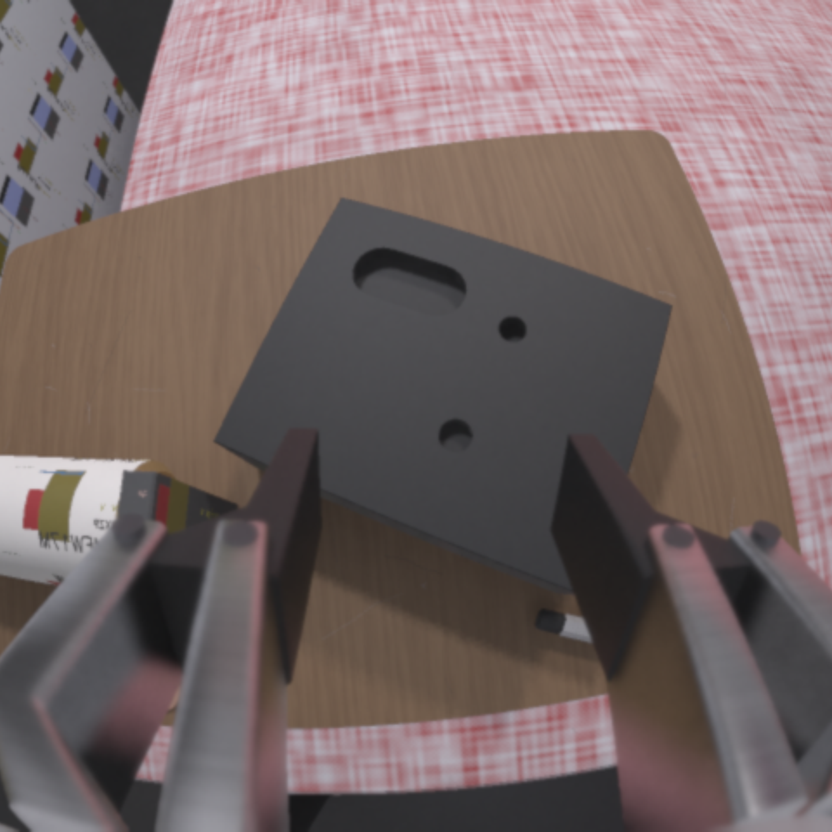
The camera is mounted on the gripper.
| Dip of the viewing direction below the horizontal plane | 73° |
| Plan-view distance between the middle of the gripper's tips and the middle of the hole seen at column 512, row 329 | 67 mm |
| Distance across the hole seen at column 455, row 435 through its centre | 11 mm |
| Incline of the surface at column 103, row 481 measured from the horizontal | 34° |
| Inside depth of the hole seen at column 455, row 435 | 5 mm |
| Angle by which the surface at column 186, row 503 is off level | 90° |
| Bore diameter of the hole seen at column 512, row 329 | 10 mm |
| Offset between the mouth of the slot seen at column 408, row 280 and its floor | 8 mm |
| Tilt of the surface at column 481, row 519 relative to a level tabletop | 0° |
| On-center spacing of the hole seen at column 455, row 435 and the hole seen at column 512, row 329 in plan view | 41 mm |
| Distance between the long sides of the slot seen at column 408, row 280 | 21 mm |
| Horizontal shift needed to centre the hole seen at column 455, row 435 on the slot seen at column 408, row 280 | 58 mm |
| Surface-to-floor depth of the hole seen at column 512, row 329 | 7 mm |
